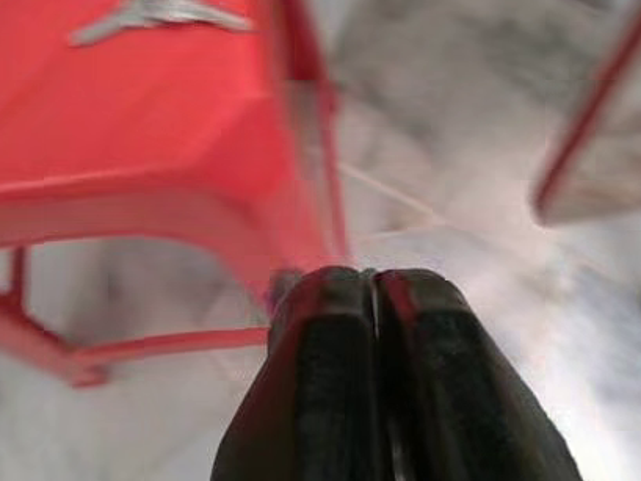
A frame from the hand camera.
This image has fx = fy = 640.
Q: Estimate how far from the lens the point at 32,60 is. (Unit: cm) Roughly is fine.
A: Approximately 28 cm
Q: the depth at the point at 16,469? (Unit: cm) Roughly is fine.
A: Approximately 67 cm
Q: Taking depth into account, what's the distance between the point at 618,278 and the point at 16,469? (Unit: cm) Roughly is fine.
A: Approximately 68 cm
Q: the depth at the point at 82,39? (Unit: cm) Roughly is fine.
A: Approximately 28 cm
Q: Distance from camera: which is greater, the point at 350,273 or the point at 629,88?
A: The point at 629,88
